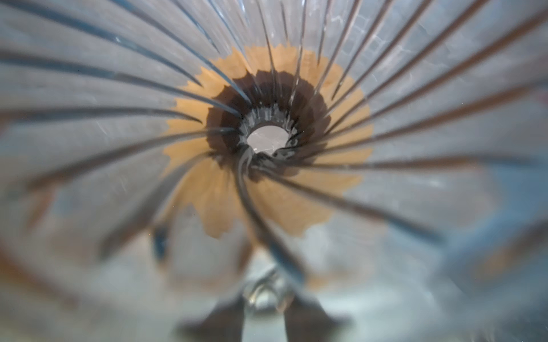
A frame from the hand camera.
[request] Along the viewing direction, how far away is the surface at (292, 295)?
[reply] 7.3 centimetres.
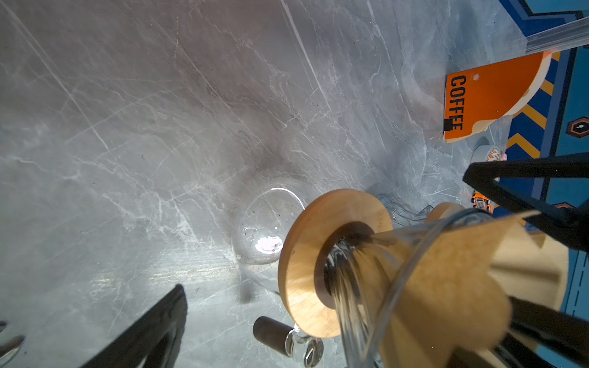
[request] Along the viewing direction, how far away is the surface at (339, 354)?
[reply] 34.2 centimetres.
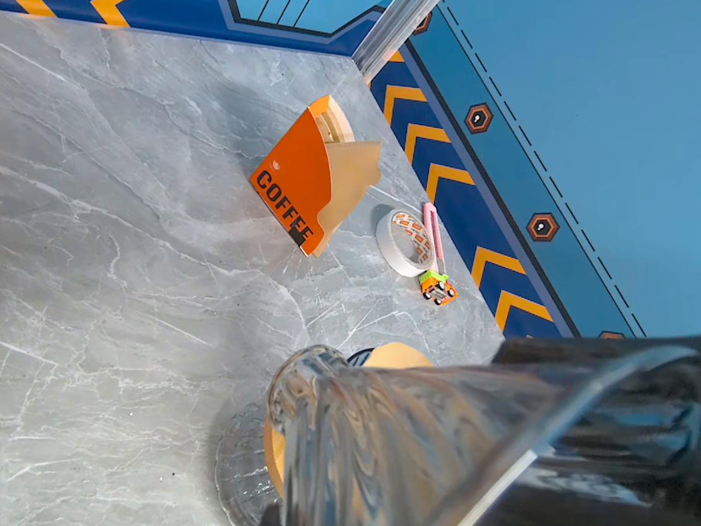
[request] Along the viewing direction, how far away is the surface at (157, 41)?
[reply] 49.6 centimetres.
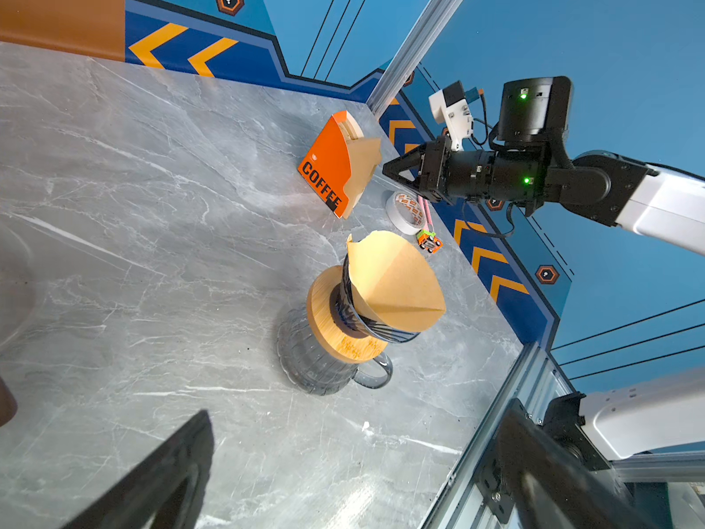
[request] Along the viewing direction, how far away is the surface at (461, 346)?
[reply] 55.7 centimetres.
